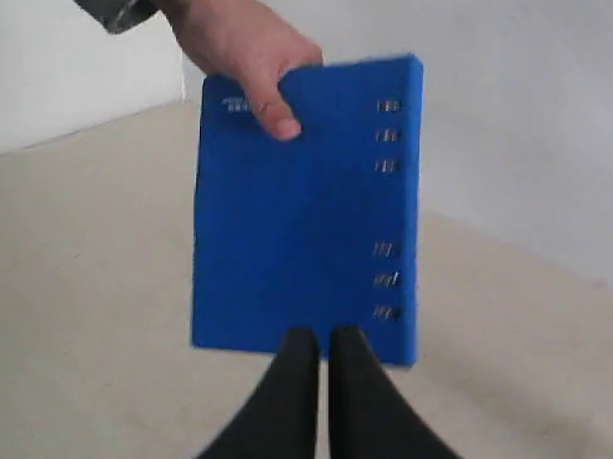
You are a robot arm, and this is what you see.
the blue binder near 301,218 depth (from camera) - 33.6 centimeters
depth gap the surface at 41,198 vs the surface at 48,277 - 15.1 centimeters
depth to the surface at 164,399 - 60.7 centimeters
depth excess of the surface at 3,319 over the surface at 597,5 - 11.5 centimeters
lens-to-surface at 300,24 distance - 90.4 centimeters
dist the surface at 41,198 to the surface at 3,319 - 25.9 centimeters
camera-to-surface at 512,332 distance - 65.7 centimeters
